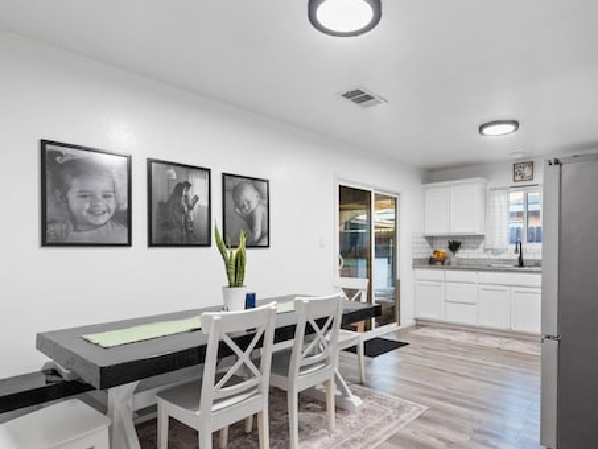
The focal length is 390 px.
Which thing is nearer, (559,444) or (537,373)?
(559,444)

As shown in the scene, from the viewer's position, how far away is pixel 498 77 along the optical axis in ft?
8.73

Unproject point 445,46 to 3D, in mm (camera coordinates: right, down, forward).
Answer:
(900, -1078, 2311)

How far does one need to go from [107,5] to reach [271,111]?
161 centimetres

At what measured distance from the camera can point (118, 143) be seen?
280 cm

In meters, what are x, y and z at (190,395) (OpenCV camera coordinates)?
(-0.53, 0.87, 1.99)

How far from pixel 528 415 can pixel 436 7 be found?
2672 mm

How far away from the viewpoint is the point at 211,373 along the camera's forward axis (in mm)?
1748

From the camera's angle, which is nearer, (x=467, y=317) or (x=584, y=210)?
(x=584, y=210)

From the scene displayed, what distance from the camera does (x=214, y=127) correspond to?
10.9ft

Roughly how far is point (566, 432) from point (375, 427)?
44.5 inches

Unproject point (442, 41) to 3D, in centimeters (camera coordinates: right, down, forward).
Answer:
(86, -108, 225)

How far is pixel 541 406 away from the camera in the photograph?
6.57 ft

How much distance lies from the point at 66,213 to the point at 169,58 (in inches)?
46.0

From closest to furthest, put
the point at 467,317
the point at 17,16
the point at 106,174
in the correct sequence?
the point at 17,16 → the point at 106,174 → the point at 467,317

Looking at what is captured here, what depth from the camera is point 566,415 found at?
6.26 feet

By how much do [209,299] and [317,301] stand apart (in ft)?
4.35

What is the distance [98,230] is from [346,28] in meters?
1.97

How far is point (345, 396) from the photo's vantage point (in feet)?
9.14

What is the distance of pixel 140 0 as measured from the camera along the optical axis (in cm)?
210

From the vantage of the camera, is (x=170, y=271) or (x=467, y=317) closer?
(x=170, y=271)

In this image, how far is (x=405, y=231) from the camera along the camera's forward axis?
5.44m

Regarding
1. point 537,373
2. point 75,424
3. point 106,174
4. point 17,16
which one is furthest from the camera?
point 537,373
